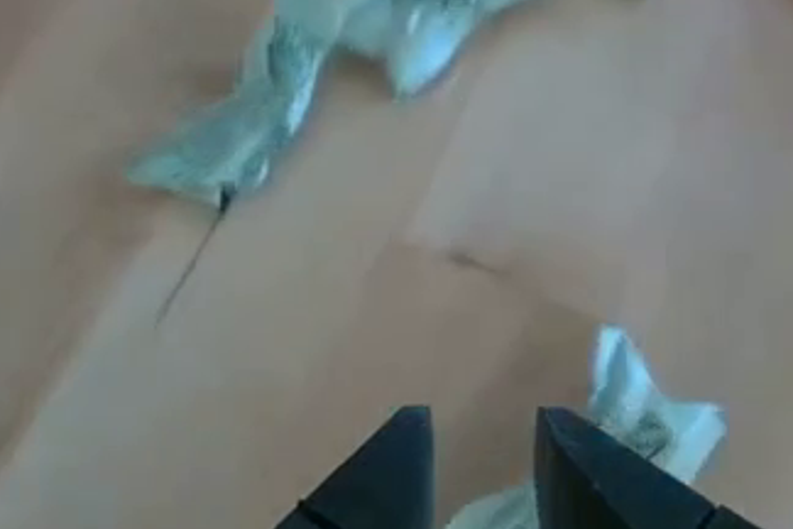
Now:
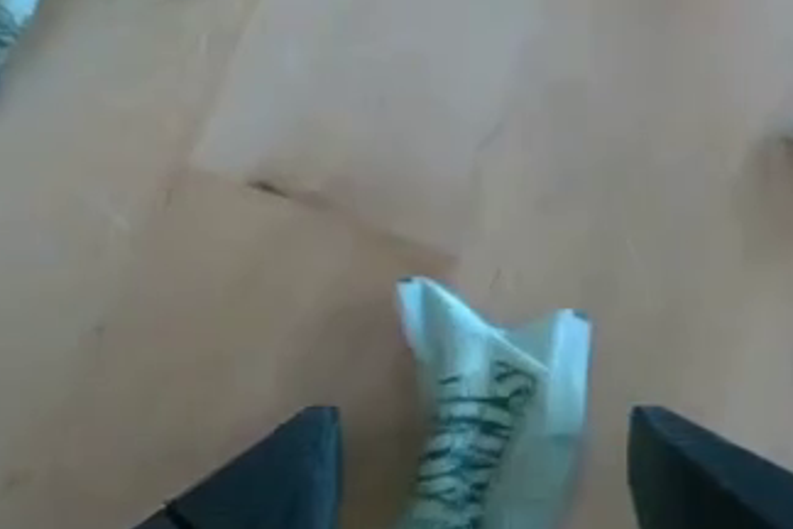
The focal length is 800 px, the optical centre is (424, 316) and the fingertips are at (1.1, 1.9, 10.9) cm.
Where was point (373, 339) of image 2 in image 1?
[539, 380]
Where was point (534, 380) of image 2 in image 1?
[669, 439]
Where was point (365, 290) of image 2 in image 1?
[534, 343]
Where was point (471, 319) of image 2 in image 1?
[640, 368]
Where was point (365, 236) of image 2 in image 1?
[535, 302]
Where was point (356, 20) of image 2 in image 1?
[533, 135]
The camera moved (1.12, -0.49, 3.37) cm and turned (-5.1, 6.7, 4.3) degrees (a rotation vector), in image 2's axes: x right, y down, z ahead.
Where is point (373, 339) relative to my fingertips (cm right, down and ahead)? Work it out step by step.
Match in image 1: (539, 380)
Lens distortion: small
Without the rotation = (539, 380) rotated by (5.1, -6.7, -4.3) degrees = (446, 303)
Disparity in x = 446 - 373 = 73 px
Pixels from centre = 446 - 424 = 22 px
Depth = (focal length × move right - pixels from centre × move ahead) / disparity = (800 × 1.12 - 22 × 3.37) / 73 = (896 - 74.14) / 73 = 821.86 / 73 = 11.3 cm
Right of the camera = (x - centre x) × depth / focal length = (373 - 424) × 11.3 / 800 = -0.7 cm
Down from the camera = (y - centre y) × depth / focal length = (339 - 316) × 11.3 / 800 = 0.3 cm
From the fingertips = (right, down, depth) - fingertips = (-0.7, 0.3, 11.3) - (1.1, 1.9, 10.9) = (-1.8, -1.6, 0.4) cm
Between the fingers? maybe
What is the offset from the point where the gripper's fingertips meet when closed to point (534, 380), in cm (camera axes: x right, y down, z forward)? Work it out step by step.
Match in image 1: (669, 439)
Lens distortion: small
Without the rotation = (669, 439) rotated by (5.1, -6.7, -4.3) degrees = (574, 350)
Disparity in x = 574 - 534 = 40 px
Pixels from centre = 574 - 424 = 150 px
Depth = (focal length × move right - pixels from centre × move ahead) / disparity = (800 × 1.12 - 150 × 3.37) / 40 = (896 - 505.5) / 40 = 390.5 / 40 = 9.8 cm
Right of the camera = (x - centre x) × depth / focal length = (534 - 424) × 9.8 / 800 = 1.3 cm
Down from the camera = (y - centre y) × depth / focal length = (380 - 316) × 9.8 / 800 = 0.8 cm
From the fingertips = (right, down, depth) - fingertips = (1.3, 0.8, 9.8) - (1.1, 1.9, 10.9) = (0.2, -1.1, -1.1) cm
Between the fingers? maybe
